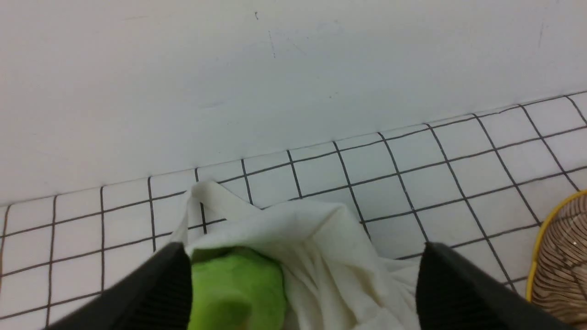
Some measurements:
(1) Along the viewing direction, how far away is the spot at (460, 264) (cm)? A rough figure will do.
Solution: 10 cm
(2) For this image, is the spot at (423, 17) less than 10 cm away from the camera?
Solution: no
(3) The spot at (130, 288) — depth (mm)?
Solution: 88 mm
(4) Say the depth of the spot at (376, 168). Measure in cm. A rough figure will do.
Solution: 41 cm
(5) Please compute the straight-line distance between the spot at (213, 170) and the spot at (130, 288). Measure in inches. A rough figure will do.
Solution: 13 in
